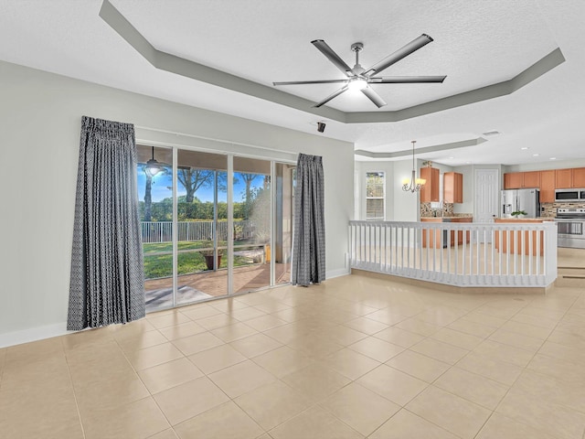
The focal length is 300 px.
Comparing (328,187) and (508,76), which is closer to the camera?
(508,76)

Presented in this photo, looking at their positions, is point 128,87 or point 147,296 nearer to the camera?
point 128,87

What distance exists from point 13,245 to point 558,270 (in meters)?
8.04

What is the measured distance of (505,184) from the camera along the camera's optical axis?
32.4 ft

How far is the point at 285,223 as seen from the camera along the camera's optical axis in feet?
17.6

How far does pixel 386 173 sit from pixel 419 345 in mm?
6964

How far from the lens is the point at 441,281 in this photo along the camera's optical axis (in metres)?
4.96

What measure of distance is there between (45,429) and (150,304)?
2.23 metres

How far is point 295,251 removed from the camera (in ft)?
17.2

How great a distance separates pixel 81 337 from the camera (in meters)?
3.12

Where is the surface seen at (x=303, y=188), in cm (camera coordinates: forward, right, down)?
(532, 18, -54)

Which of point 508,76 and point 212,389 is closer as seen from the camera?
point 212,389

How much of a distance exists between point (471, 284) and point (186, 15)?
5.05 meters

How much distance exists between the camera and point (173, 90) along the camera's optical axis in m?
3.60

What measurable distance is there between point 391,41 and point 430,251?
675 cm

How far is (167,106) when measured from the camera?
3920 millimetres

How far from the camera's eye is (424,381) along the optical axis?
2275mm

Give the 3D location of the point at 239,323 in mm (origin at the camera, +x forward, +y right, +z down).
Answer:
(3510, -606, 1195)

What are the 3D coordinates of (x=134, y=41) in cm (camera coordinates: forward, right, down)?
(271, -140, -158)

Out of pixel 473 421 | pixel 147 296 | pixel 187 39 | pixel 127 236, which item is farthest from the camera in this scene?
pixel 147 296

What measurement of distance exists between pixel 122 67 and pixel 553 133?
285 inches

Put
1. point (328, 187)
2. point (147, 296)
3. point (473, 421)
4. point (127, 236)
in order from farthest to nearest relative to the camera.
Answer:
1. point (328, 187)
2. point (147, 296)
3. point (127, 236)
4. point (473, 421)

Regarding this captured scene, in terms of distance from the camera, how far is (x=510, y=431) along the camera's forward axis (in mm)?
1758
